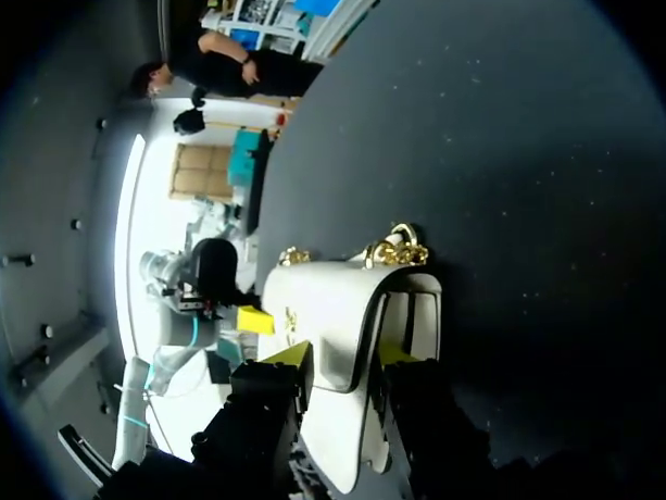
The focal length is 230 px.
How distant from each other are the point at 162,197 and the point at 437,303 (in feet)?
11.35

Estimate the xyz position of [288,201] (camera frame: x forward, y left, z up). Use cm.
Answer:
(41.0, 8.2, 8.8)

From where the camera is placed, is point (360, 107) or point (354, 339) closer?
point (354, 339)

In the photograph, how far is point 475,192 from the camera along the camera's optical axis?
0.304 feet

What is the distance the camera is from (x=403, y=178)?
5.54 inches

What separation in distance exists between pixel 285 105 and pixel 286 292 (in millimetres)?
3524

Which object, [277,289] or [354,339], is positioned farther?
[277,289]

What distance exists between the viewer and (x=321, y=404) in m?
0.11

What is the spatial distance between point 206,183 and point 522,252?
3340mm

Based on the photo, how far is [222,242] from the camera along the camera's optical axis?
299 millimetres

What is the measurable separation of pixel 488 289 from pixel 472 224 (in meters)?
0.03

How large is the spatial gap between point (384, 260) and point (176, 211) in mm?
3319

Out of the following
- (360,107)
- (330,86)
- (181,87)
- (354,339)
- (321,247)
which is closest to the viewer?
(354,339)

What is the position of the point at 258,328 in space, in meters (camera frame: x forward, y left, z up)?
(0.218, 0.077, -0.080)

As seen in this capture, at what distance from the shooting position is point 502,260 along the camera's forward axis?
0.257 ft

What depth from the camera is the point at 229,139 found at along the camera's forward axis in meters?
2.82

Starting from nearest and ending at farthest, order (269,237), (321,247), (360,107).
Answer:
(360,107)
(321,247)
(269,237)

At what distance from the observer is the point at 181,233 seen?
2651mm

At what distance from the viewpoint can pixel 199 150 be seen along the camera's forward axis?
103.97 inches

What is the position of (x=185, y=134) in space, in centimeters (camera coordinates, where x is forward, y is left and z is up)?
(221.8, 188.9, 147.6)

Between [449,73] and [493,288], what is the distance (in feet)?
0.43

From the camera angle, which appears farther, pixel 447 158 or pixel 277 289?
pixel 277 289

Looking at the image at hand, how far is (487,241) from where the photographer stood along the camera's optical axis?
86 millimetres
